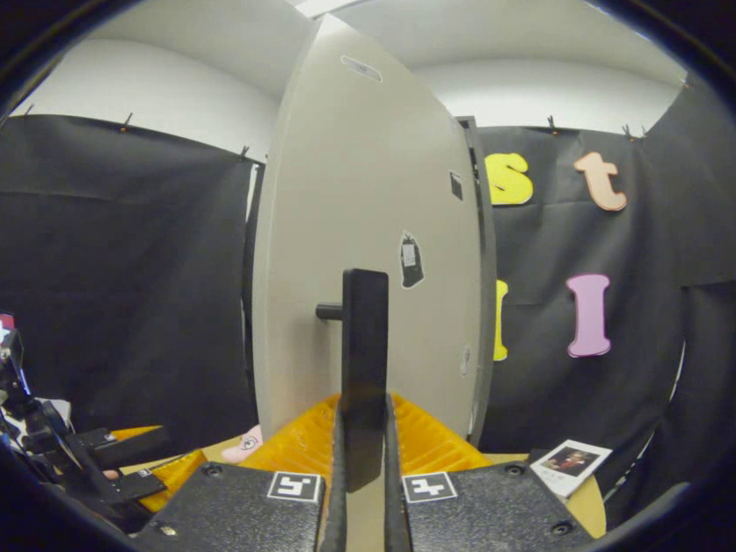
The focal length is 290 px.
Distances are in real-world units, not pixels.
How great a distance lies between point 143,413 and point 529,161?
1.702 meters

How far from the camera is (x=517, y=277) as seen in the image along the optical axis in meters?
0.830

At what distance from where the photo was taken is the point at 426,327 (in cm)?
23.3

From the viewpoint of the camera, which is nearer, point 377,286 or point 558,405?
point 377,286

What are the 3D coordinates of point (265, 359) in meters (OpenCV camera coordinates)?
(-0.043, 0.040, 0.109)

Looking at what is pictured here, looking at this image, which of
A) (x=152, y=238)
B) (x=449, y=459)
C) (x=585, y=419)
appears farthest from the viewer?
(x=152, y=238)

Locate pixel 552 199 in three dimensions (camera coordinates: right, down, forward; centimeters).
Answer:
(64.2, -31.2, 79.7)

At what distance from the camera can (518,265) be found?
83.4 cm

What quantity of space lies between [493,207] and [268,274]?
971 mm

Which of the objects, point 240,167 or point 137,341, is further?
point 240,167

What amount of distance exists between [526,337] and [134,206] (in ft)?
4.906

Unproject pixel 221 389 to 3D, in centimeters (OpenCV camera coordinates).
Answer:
(-53.7, 46.6, 84.9)

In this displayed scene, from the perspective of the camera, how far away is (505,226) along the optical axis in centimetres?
87.5

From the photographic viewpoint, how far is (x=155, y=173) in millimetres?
833

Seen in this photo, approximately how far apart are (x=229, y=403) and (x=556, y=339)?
1167mm

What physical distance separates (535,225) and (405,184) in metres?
0.815

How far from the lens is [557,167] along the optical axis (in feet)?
2.595

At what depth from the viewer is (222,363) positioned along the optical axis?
0.878 meters

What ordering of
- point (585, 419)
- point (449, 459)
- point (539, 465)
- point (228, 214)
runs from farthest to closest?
point (228, 214)
point (585, 419)
point (539, 465)
point (449, 459)

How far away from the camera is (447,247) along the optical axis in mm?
277

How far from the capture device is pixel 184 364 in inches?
29.88

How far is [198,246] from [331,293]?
939 mm

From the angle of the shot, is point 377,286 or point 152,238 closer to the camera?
point 377,286
